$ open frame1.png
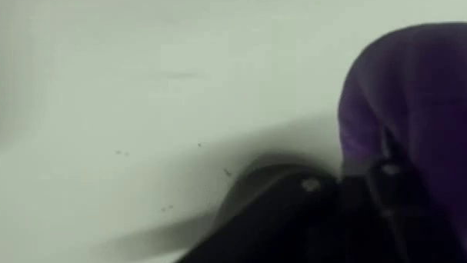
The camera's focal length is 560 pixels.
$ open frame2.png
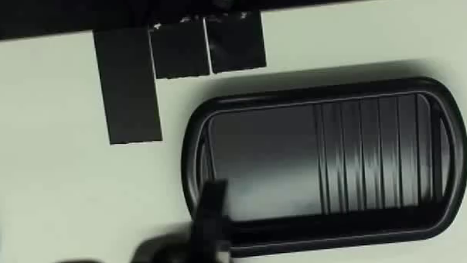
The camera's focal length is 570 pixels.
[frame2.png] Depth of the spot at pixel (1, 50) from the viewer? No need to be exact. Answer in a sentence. The z-distance from the camera to the spot at pixel (1, 50) is 53 cm.
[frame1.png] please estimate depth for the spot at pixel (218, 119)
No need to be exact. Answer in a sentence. The scene depth at the spot at pixel (218, 119) is 39 cm.
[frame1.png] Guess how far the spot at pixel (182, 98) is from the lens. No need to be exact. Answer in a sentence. Looking through the camera, the spot at pixel (182, 98) is about 39 cm away.
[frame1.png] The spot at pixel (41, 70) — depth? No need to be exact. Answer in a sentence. The spot at pixel (41, 70) appears at a camera distance of 40 cm.
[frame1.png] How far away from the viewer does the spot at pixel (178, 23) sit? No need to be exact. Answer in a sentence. Relative to the camera, the spot at pixel (178, 23) sits at a depth of 36 cm.
